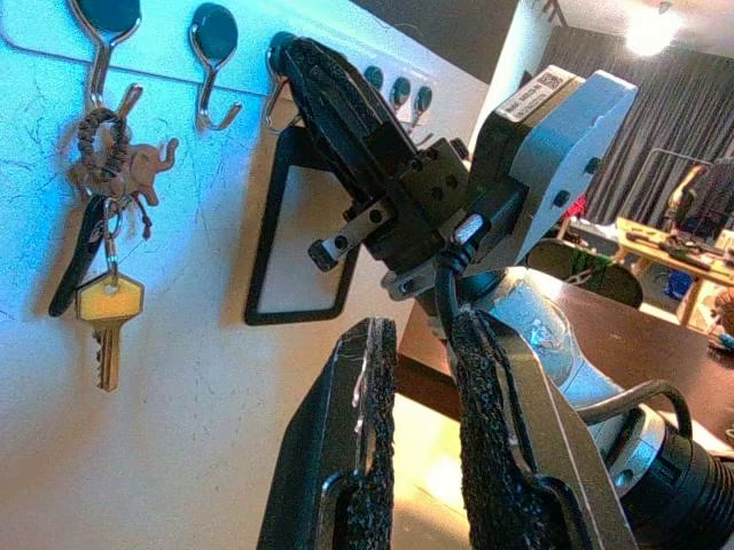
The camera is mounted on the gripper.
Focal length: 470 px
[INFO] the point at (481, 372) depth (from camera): 84 millimeters.
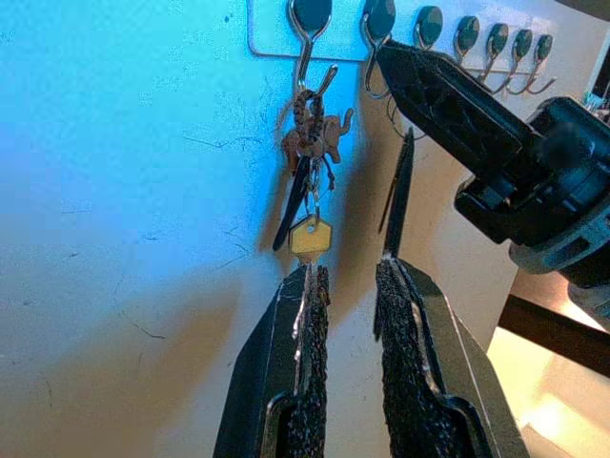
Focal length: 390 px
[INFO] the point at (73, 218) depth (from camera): 121 millimeters.
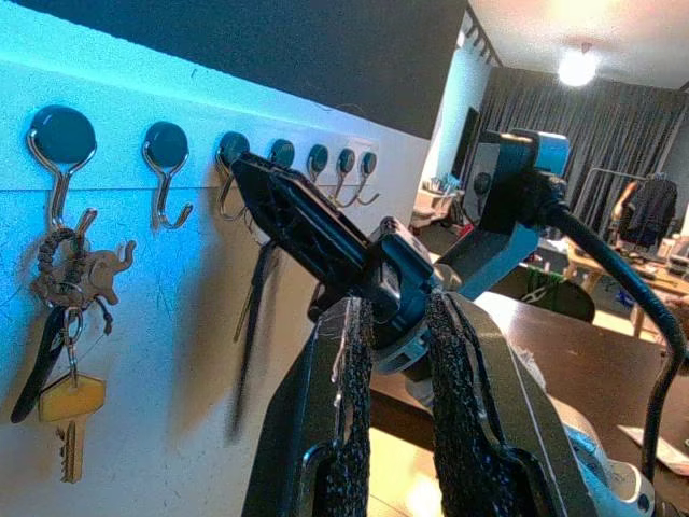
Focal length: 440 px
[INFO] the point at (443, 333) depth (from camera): 92 millimeters.
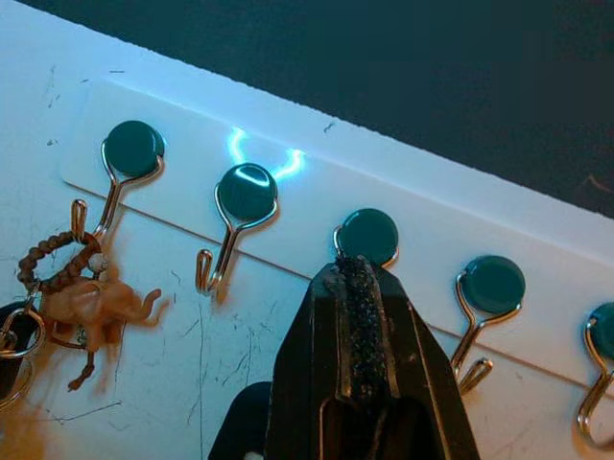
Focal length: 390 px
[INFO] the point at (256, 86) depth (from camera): 135 millimeters.
